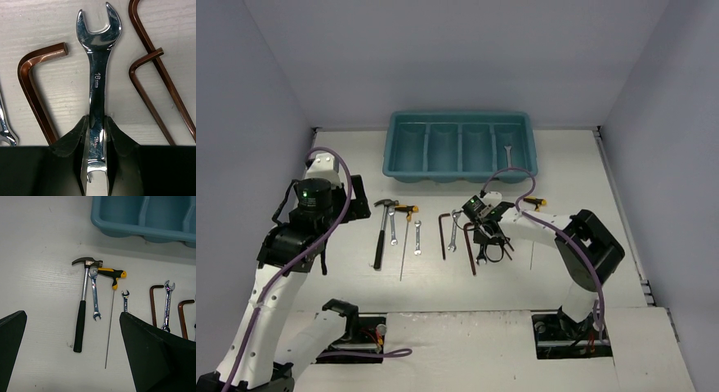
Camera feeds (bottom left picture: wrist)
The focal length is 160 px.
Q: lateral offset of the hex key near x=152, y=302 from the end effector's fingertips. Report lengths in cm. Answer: 20.2 centimetres to the right, more or less.
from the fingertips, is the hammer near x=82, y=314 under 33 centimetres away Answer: yep
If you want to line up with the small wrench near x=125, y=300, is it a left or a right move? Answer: Looks like right.
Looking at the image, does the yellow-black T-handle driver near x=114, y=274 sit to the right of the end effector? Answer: yep
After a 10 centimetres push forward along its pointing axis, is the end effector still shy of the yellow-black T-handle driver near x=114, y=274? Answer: yep
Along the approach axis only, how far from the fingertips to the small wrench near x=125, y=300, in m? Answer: 0.178 metres in the pointing direction.
